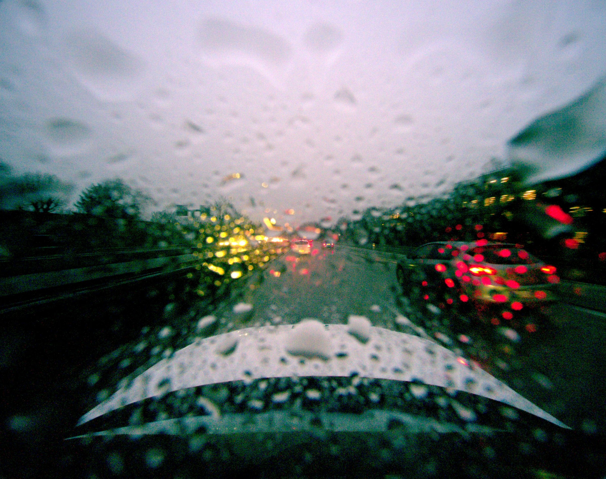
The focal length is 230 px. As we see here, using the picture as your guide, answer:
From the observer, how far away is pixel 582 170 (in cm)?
2140

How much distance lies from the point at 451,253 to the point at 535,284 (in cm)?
157

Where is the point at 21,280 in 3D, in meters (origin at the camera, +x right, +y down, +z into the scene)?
(-3.35, 0.49, 2.66)

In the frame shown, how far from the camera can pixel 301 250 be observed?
19.6 meters

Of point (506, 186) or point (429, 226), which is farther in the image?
point (429, 226)

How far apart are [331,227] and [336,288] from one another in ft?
187

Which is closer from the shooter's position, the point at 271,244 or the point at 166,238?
the point at 271,244

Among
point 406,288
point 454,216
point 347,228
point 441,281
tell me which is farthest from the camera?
point 347,228

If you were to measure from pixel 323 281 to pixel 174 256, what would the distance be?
189 inches

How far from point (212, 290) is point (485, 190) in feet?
130

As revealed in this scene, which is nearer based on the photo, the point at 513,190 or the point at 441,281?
the point at 441,281

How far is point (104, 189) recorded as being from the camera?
3801 cm

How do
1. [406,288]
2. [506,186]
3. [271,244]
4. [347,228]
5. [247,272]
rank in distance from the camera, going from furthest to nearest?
1. [347,228]
2. [506,186]
3. [271,244]
4. [247,272]
5. [406,288]

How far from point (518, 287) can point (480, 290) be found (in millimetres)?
501

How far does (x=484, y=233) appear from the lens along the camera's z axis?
3412cm

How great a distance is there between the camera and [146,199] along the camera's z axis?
42709 millimetres

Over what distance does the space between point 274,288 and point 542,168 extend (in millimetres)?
37583

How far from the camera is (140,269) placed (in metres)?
4.99

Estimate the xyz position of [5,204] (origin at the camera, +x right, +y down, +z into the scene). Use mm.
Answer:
(-34670, -3829, 26049)

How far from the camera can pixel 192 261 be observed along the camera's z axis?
8032mm

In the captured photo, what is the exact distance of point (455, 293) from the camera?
463 centimetres

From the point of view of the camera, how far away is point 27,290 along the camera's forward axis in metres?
3.14

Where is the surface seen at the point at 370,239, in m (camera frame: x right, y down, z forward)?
(9.02, 0.15, 32.32)
